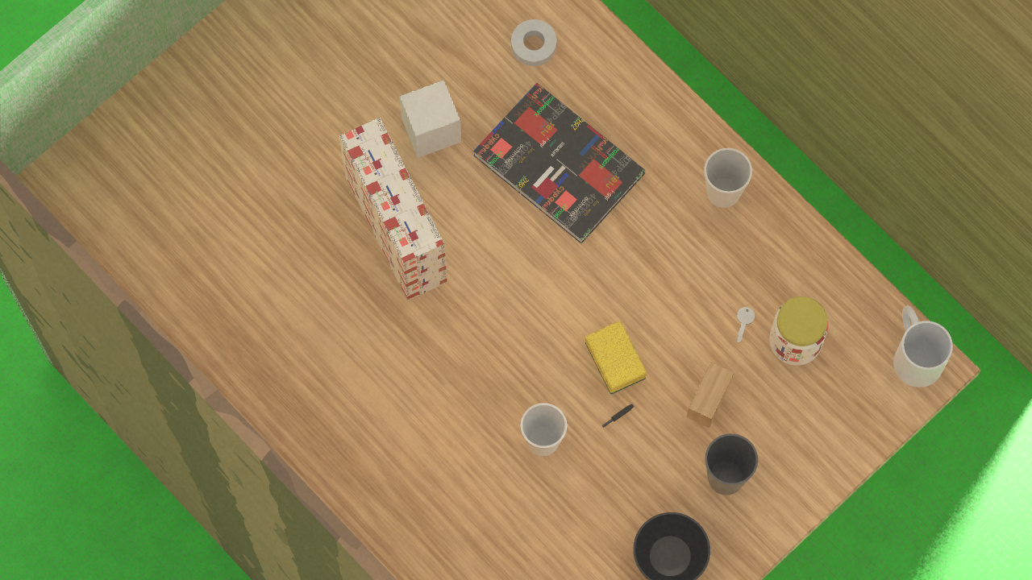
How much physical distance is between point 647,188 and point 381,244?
0.40 meters

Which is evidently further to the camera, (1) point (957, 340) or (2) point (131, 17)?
(1) point (957, 340)

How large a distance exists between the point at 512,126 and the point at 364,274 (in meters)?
0.31

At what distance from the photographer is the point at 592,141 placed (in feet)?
13.83

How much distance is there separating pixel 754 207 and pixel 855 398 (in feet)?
1.05

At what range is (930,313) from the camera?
16.448 feet

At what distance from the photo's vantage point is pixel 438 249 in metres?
4.01

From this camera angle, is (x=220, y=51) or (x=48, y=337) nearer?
(x=220, y=51)

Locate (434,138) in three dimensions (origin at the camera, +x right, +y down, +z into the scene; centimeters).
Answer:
(-11.8, -22.0, 417.8)

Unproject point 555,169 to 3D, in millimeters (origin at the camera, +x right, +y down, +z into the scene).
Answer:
(58, -176, 4201)

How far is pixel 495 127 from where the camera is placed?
166.15 inches

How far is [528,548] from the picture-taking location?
13.285 feet

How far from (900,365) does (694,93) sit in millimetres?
518

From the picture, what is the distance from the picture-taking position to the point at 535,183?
4.19 meters

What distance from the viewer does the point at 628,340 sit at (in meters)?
4.11

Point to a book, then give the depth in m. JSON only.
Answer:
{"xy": [559, 163], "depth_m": 4.204}

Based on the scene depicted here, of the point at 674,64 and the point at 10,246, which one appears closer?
the point at 10,246

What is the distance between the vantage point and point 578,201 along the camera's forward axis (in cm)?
418.6
